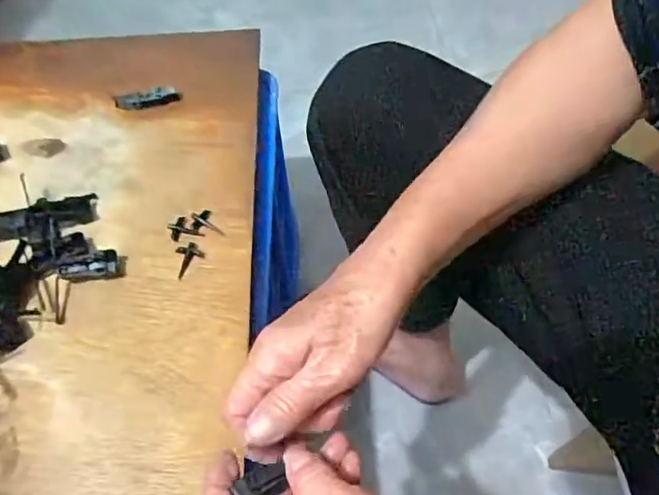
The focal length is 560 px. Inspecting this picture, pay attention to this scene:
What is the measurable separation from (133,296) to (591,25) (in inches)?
14.92

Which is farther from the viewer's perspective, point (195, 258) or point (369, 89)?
point (195, 258)

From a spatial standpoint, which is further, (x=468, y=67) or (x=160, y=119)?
(x=468, y=67)

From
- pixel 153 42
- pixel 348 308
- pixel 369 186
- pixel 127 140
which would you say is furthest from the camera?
pixel 153 42

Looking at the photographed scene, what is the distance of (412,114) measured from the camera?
416 mm

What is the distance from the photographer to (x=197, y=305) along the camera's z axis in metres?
0.445

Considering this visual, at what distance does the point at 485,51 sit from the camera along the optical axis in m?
1.423

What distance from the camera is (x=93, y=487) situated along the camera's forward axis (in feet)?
1.230

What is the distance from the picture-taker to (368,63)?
399 mm

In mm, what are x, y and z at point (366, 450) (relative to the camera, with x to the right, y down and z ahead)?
(45, 244, 677)

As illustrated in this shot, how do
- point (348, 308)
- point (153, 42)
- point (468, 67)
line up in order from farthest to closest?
point (468, 67), point (153, 42), point (348, 308)

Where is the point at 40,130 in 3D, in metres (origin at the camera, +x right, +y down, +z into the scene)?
(-0.284, -0.115, 0.552)

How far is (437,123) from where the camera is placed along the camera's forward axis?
16.43 inches

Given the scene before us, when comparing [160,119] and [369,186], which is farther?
[160,119]

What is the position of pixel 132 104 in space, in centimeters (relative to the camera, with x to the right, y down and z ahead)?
(-19.5, -14.1, 55.7)

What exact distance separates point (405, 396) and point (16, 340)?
1.474ft

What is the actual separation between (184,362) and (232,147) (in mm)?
211

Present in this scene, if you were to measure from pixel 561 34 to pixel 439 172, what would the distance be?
129mm

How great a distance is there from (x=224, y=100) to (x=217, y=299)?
22.3 cm

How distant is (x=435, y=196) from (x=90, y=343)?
0.288 m

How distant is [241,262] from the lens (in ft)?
1.522

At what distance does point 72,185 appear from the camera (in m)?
0.517

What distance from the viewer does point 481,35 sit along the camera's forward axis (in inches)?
54.58
